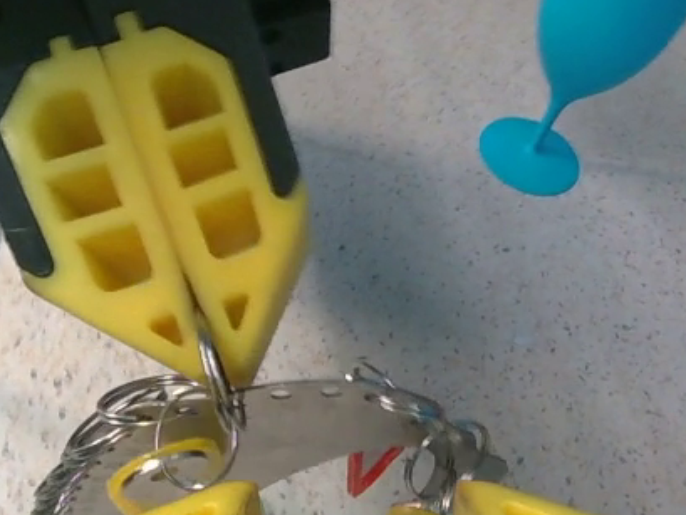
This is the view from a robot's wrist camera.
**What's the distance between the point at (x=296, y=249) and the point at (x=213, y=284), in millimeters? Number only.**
16

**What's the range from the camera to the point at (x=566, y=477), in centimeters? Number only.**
33.2

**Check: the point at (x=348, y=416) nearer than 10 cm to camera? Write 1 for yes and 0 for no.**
0

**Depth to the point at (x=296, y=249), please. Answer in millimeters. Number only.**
118

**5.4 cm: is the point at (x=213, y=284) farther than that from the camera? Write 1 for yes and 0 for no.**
1

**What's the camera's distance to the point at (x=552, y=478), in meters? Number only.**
0.331

